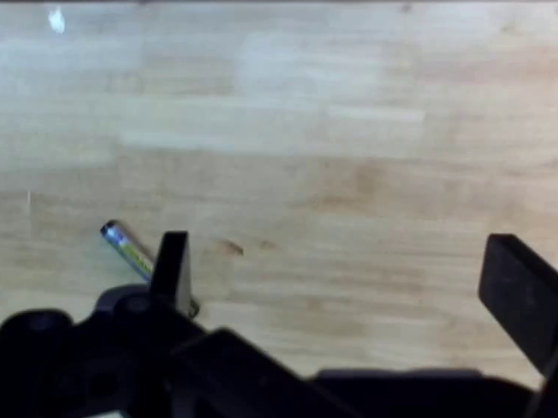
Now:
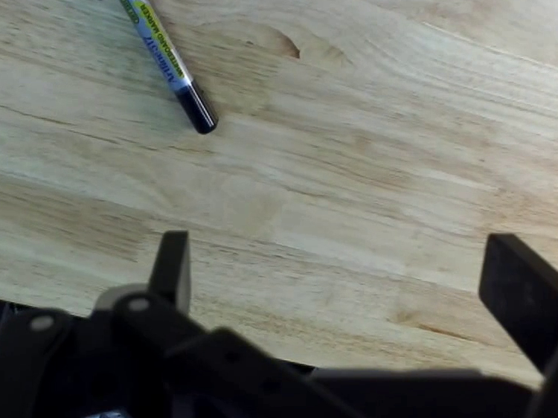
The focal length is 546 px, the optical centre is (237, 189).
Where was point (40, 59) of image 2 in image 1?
[76, 291]
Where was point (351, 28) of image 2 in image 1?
[273, 226]
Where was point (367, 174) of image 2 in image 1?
[328, 329]
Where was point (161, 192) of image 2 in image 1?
hidden
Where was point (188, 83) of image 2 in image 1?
hidden
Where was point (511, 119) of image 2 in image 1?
[430, 264]
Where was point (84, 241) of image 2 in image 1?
hidden
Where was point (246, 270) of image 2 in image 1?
out of view
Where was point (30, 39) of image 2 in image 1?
[68, 279]
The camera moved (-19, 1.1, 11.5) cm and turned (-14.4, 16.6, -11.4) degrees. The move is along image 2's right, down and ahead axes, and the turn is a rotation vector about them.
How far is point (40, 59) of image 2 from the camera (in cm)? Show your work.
In image 1: (76, 291)
Lens distortion: small
Without the rotation = (76, 291) rotated by (14.4, -16.6, 11.4) degrees = (-121, 101)
Shift in x = -121 - 40 = -161 px
Pixels from centre = -121 - 237 = -358 px
Depth = (focal length * move right - pixels from centre * move ahead) / shift = (546 * (-19) - (-358) * 11.5) / (-161) = (-10374 - (-4117)) / (-161) = -6257 / (-161) = 38.9 cm
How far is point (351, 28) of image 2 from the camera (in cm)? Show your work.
In image 1: (273, 226)
Lens distortion: small
Without the rotation = (273, 226) rotated by (14.4, -16.6, 11.4) degrees = (118, 77)
Shift in x = 118 - 351 = -233 px
Pixels from centre = 118 - 237 = -119 px
Depth = (focal length * move right - pixels from centre * move ahead) / shift = (546 * (-19) - (-119) * 11.5) / (-233) = (-10374 - (-1368.5)) / (-233) = -9005.5 / (-233) = 38.7 cm
